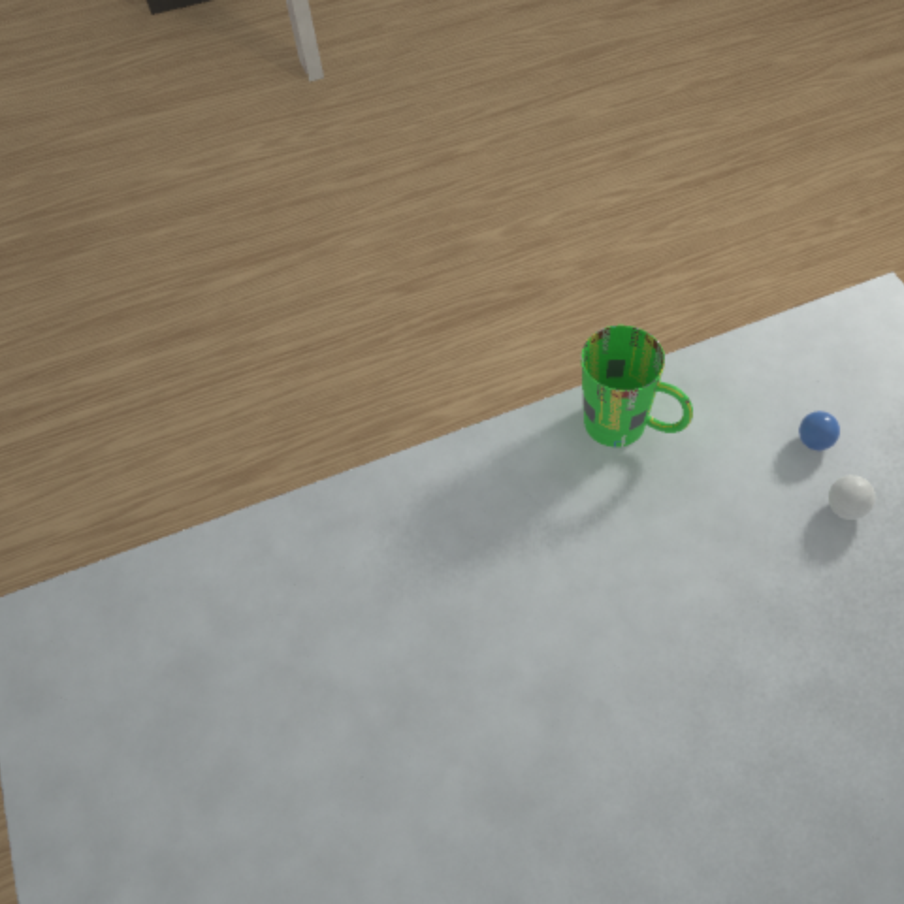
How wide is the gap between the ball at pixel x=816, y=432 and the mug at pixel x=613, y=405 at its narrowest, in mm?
118 millimetres.

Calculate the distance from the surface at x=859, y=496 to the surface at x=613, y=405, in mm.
245 millimetres.

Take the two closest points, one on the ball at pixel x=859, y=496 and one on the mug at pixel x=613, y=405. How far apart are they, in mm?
147 millimetres.

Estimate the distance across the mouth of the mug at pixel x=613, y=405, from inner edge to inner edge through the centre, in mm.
77 millimetres.

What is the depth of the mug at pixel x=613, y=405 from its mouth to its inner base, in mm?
102 millimetres.

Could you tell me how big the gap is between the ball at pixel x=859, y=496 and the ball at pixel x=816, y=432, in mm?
39 millimetres.

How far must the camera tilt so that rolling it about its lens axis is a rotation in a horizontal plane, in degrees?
33 deg.

